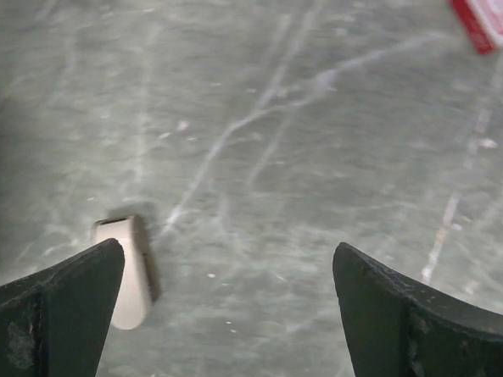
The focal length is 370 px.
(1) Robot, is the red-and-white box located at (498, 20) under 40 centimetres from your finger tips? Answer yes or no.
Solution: Yes.
